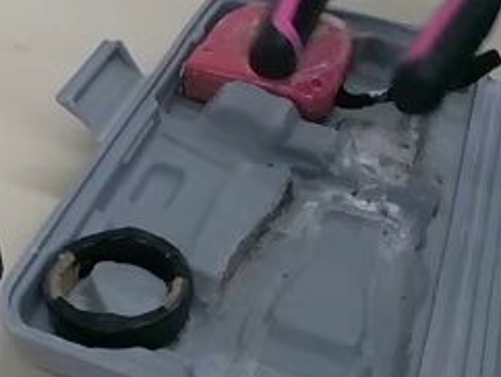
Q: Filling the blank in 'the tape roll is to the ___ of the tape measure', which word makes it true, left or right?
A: left
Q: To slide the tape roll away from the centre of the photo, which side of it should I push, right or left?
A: right
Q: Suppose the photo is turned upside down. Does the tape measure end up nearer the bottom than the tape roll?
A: yes
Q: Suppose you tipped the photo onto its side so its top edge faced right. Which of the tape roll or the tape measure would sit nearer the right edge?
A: the tape measure
